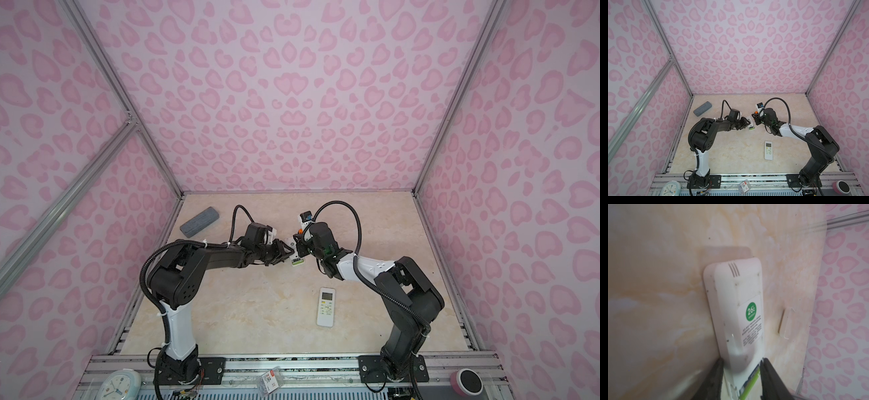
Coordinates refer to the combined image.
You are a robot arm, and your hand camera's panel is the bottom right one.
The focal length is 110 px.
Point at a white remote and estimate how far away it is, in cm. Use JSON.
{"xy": [738, 313], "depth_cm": 7.7}
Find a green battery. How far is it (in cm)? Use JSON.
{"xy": [749, 386], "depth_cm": 11.4}
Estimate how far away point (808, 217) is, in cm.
24.7
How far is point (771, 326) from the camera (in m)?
0.17
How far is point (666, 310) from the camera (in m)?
0.06
